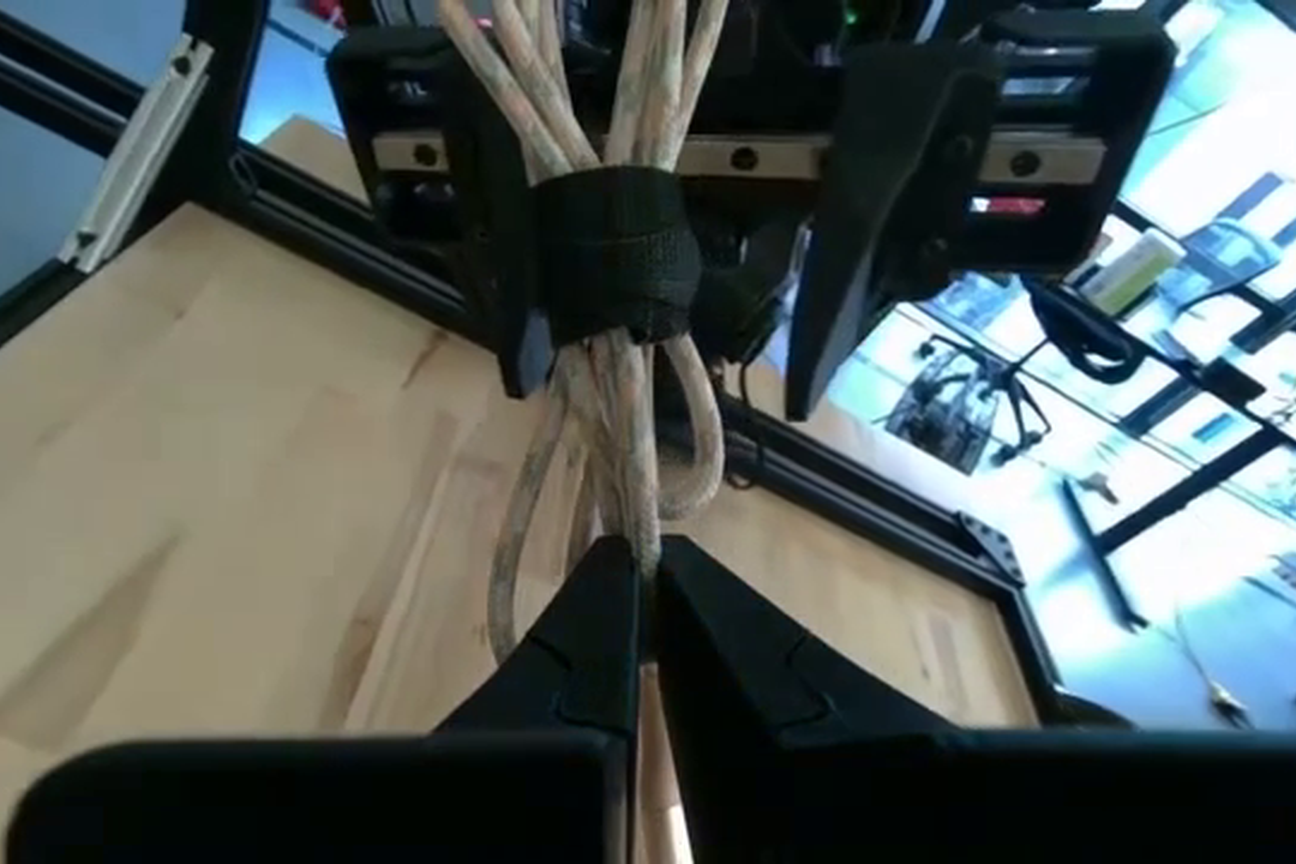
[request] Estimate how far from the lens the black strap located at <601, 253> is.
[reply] About 9.9 cm.
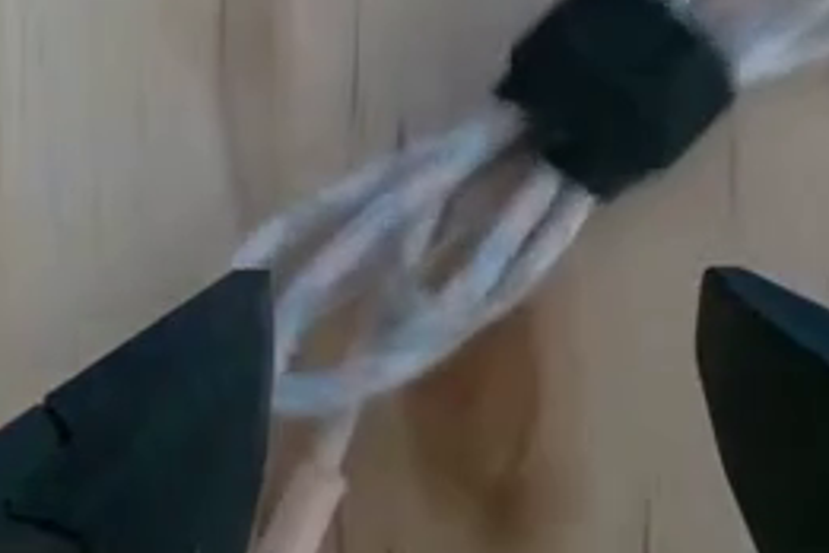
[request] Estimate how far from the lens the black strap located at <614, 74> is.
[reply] About 11.8 cm.
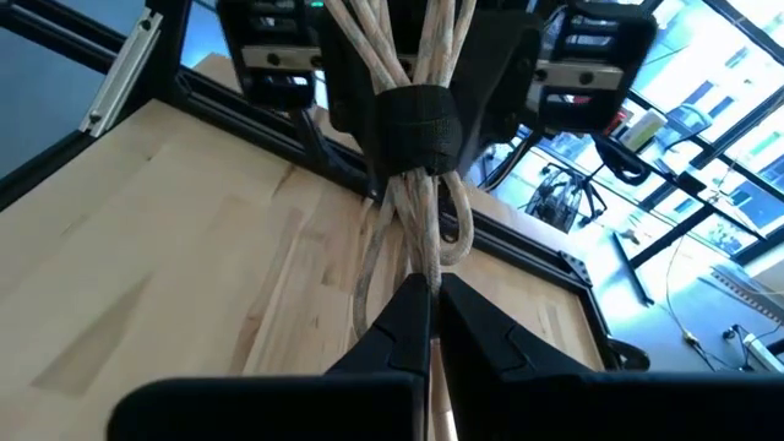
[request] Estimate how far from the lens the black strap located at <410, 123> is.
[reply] About 9.9 cm.
